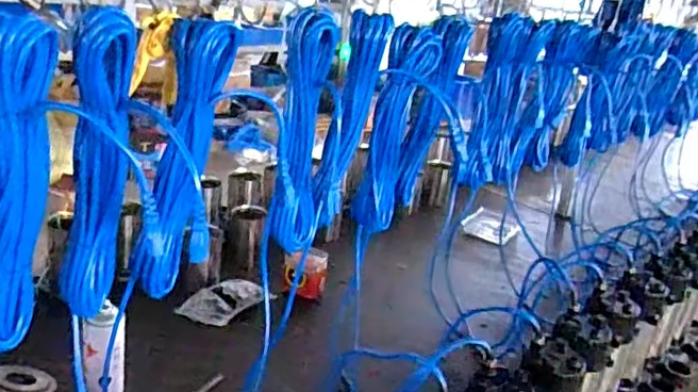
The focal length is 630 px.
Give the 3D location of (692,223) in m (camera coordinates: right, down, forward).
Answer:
(0.742, 0.058, 1.377)

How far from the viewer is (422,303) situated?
1.376 m

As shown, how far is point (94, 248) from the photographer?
693 millimetres

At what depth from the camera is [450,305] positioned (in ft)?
4.415

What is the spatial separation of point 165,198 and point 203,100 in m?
0.130

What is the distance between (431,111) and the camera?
103.2 centimetres

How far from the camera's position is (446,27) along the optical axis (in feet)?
3.241

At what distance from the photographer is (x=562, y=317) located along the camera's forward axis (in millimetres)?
1046

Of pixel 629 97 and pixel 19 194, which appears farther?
pixel 629 97

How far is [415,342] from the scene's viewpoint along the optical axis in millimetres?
1326

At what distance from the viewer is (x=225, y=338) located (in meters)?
1.175

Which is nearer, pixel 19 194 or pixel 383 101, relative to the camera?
pixel 19 194

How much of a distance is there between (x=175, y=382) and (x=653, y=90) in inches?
58.59

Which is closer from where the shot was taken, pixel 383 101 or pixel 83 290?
pixel 83 290

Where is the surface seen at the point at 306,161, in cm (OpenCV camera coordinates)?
(-6.0, -4.9, 88.9)

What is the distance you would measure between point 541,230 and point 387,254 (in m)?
0.544

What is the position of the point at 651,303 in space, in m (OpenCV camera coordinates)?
(0.544, 0.192, 1.149)

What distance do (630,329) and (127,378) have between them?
85.6 centimetres

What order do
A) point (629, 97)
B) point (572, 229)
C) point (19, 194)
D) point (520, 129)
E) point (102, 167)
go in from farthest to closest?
point (572, 229) > point (629, 97) > point (520, 129) > point (102, 167) > point (19, 194)

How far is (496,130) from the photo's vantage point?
4.136ft

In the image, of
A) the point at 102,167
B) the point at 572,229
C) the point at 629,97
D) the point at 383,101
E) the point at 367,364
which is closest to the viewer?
the point at 102,167

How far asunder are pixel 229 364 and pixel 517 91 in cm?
75.8

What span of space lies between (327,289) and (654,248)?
68.5cm
